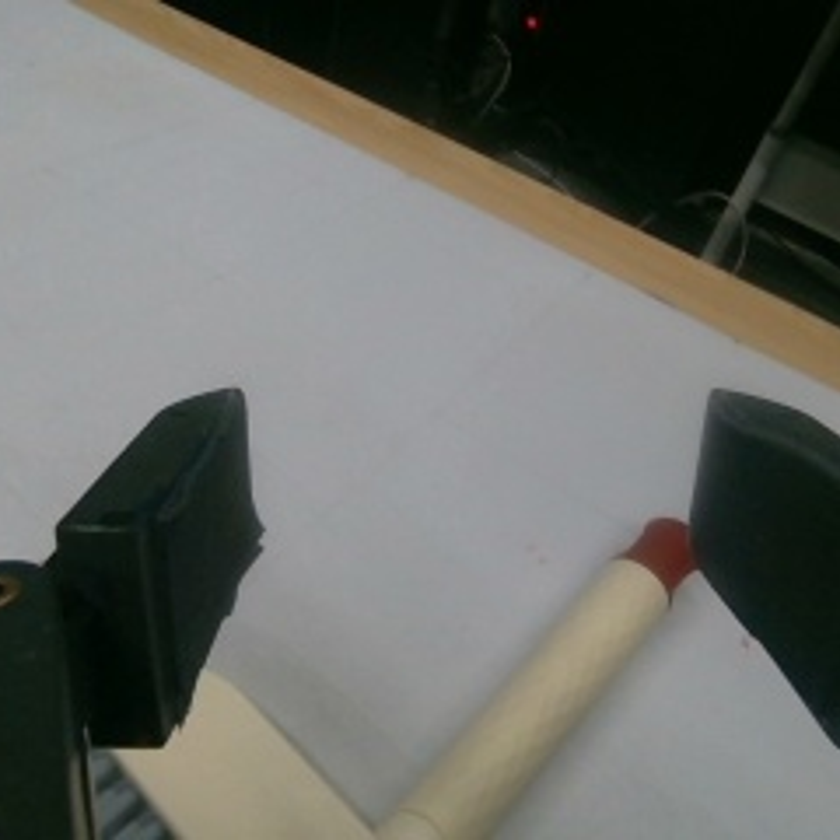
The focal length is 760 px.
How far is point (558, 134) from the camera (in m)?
1.845
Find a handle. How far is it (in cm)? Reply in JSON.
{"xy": [547, 687], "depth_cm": 22.1}
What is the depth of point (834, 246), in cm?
153.7
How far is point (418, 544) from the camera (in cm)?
25.4
